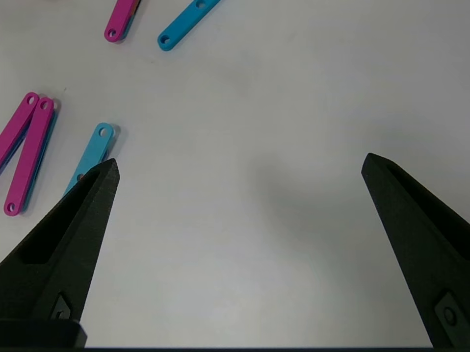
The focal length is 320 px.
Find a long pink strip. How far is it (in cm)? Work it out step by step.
Location: (42, 115)
Edges: (11, 215), (48, 98)
Span in the image = √((48 - 11)² + (215 - 98)²) = 123 px
True span ≈ 12.8 cm
Distance = focal length · true span / span in the image = 320 · 12.8 / 123 = 33.3 cm
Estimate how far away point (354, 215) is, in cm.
25.5
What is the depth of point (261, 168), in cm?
28.1
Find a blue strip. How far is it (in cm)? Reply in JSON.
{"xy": [177, 29], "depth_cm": 31.9}
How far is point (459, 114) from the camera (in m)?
0.251
